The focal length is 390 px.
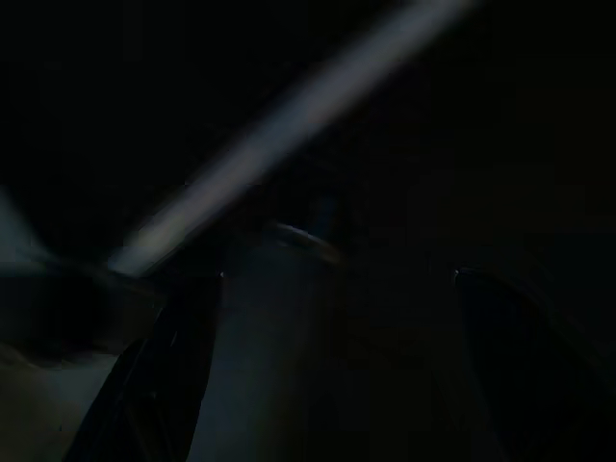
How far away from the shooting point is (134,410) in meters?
0.064

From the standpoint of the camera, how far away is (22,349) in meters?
0.304

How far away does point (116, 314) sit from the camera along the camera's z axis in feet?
1.132

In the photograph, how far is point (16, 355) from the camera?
0.307m

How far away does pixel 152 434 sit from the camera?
0.066m

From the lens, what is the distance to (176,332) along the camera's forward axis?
79 millimetres
